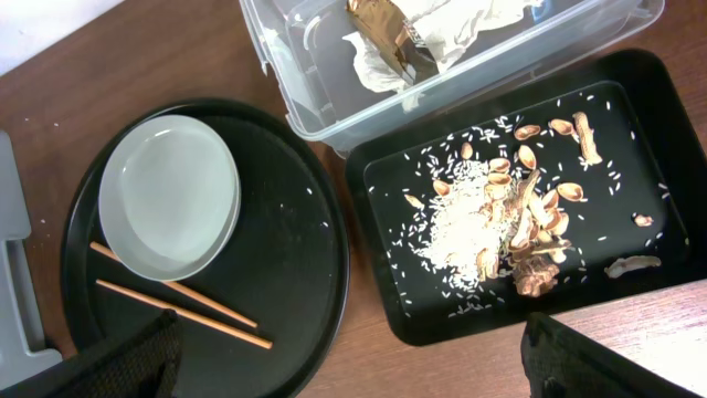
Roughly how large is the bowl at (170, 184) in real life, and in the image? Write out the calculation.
Actual span ≈ 18.8 cm
Edges: (169, 116), (169, 280)
Span in the image = 280 − 116 = 164 px
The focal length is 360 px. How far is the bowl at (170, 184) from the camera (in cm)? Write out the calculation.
Distance = focal length × actual span / span in the image = 360 × 18.8 / 164 = 41.3 cm
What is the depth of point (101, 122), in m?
0.466
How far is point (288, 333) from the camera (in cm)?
37.5
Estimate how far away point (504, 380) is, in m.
0.323
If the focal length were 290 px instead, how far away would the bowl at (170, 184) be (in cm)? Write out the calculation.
Distance = focal length × actual span / span in the image = 290 × 18.8 / 164 = 33.2 cm
